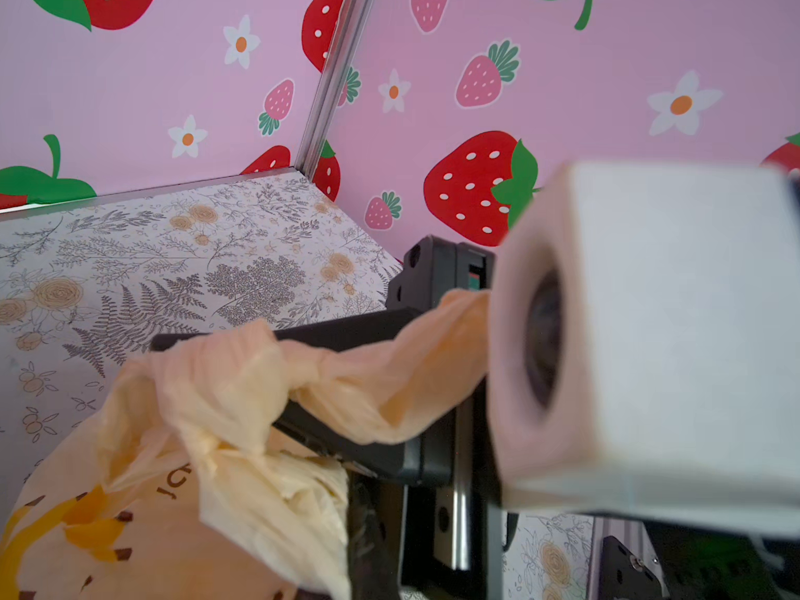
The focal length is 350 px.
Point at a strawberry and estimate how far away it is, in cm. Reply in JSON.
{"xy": [489, 70], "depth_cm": 51.5}
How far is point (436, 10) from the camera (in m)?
0.530
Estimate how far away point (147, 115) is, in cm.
46.6
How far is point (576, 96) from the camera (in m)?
0.466
